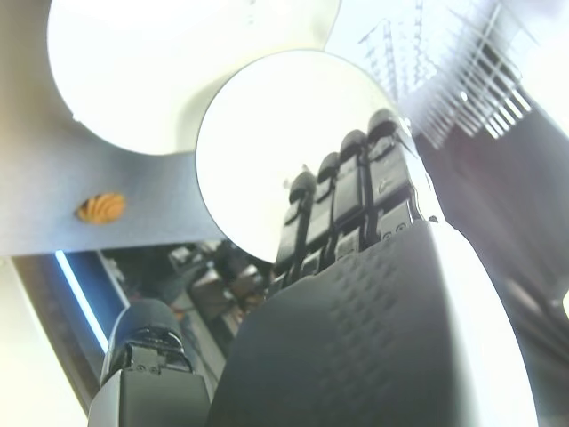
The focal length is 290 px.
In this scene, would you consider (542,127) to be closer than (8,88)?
No

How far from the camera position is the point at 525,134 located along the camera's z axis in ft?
1.88

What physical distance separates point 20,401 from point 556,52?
898 mm

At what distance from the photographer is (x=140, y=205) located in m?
0.33

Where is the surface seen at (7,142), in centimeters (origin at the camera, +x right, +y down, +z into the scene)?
(-18.7, -5.3, 17.8)

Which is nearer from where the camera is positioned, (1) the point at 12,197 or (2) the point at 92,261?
(1) the point at 12,197

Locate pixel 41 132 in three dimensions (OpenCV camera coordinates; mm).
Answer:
(-172, -62, 187)

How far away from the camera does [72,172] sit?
23.2 centimetres

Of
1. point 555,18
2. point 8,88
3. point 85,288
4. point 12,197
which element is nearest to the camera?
point 8,88

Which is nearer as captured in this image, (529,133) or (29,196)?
(29,196)

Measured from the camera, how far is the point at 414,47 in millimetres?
390

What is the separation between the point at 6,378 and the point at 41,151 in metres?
0.40

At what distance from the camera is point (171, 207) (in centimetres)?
37.7

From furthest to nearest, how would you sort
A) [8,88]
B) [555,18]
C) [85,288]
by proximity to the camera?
[85,288] → [555,18] → [8,88]

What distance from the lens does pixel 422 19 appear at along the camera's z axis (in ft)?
1.12

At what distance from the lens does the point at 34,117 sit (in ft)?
0.58

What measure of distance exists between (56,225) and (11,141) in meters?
0.12

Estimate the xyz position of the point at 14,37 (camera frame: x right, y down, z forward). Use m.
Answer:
(-0.142, -0.093, 0.137)

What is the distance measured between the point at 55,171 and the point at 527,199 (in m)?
0.77

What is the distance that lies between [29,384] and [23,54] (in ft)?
1.54

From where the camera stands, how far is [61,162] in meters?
0.22

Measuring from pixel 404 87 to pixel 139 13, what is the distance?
42.2 cm

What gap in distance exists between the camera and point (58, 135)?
19.7 centimetres
